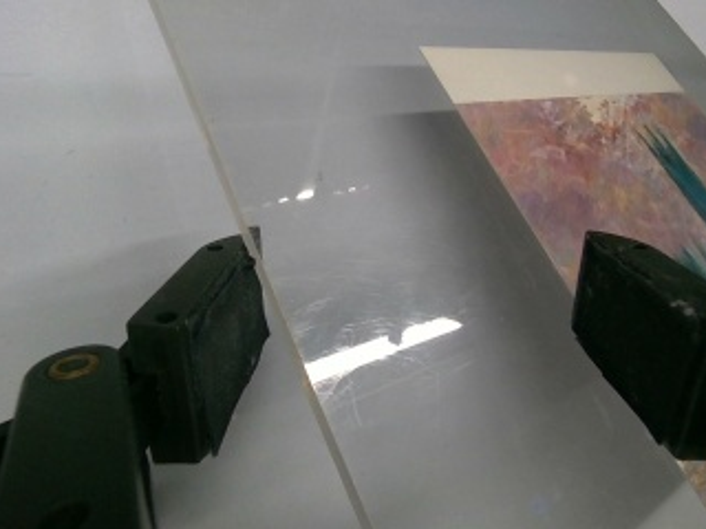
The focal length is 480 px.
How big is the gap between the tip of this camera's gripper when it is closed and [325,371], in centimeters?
3.7

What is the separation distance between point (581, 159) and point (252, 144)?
9.5 centimetres

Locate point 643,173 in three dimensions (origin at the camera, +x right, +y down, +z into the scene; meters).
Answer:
(0.093, -0.029, 0.146)

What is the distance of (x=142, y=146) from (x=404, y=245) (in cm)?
7.4

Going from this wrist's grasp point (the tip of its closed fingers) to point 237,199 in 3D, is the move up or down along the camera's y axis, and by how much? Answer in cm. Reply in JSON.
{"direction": "up", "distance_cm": 1.9}

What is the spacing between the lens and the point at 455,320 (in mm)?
142

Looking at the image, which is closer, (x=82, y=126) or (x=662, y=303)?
(x=662, y=303)

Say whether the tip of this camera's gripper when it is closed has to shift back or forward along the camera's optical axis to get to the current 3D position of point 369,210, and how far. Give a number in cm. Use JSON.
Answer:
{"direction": "forward", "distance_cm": 3.2}

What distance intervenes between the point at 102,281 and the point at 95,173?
0.026m

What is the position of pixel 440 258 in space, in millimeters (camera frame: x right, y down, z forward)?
(27, -2, 147)

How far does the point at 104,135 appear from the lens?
4.64 inches

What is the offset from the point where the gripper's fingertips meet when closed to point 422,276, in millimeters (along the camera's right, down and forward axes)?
(3, 2, 32)

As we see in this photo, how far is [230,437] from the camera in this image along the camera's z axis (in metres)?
0.107

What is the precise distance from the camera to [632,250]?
0.086m

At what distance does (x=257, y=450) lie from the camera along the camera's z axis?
10.9 centimetres

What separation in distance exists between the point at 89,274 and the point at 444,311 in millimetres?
91

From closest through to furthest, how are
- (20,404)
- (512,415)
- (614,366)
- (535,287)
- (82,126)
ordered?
1. (20,404)
2. (614,366)
3. (82,126)
4. (512,415)
5. (535,287)

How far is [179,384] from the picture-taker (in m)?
0.067

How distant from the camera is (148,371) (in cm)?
6.7

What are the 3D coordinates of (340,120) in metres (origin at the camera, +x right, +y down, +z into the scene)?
(-0.003, -0.045, 0.149)

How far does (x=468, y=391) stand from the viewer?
0.443ft

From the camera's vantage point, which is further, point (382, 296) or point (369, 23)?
point (369, 23)

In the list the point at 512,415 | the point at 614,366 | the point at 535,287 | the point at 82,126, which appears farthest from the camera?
the point at 535,287

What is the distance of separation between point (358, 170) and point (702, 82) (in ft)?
0.566

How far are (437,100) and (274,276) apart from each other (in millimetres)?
92

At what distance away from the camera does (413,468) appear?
0.122 meters

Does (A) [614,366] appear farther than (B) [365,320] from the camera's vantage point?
No
